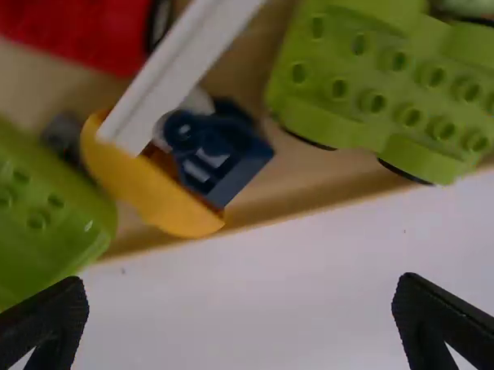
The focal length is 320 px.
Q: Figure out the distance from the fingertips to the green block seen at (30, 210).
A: About 8.2 centimeters.
